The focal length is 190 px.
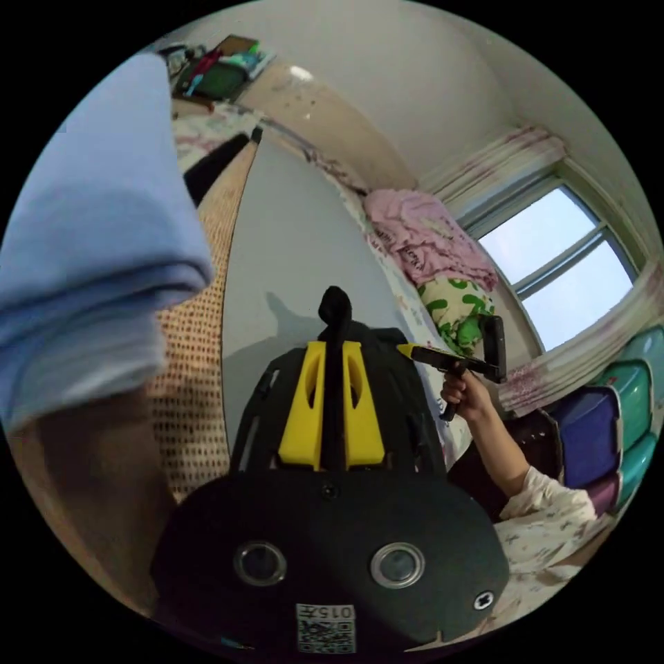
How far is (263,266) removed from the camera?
33.4cm

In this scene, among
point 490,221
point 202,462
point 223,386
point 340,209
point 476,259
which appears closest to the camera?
point 202,462

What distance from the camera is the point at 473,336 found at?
137.3 cm

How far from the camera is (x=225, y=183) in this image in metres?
0.366

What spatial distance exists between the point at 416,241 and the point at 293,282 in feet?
3.889

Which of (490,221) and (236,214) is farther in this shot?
(490,221)

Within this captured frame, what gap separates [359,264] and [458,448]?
0.841m

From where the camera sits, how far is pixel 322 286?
0.442 meters

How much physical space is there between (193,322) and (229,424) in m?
0.130

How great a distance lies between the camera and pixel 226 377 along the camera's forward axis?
0.205 meters

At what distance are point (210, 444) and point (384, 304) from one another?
619mm

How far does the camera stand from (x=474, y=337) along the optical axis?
1381mm

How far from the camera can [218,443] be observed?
16.4 centimetres

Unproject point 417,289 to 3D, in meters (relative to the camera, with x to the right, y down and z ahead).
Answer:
(0.596, -0.356, 1.297)

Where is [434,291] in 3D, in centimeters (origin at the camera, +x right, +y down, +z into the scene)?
(68.2, -32.5, 120.8)

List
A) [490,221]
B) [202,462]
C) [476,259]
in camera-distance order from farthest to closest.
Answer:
[490,221]
[476,259]
[202,462]

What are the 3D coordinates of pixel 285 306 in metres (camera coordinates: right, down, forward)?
(-0.086, -0.057, 0.329)

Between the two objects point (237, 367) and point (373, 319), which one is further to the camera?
point (373, 319)

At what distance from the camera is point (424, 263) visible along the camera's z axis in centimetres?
120.9

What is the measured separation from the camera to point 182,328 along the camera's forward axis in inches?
7.45

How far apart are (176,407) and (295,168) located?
4.201 ft

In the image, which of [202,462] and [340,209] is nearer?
[202,462]

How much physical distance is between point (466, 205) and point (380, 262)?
2028mm
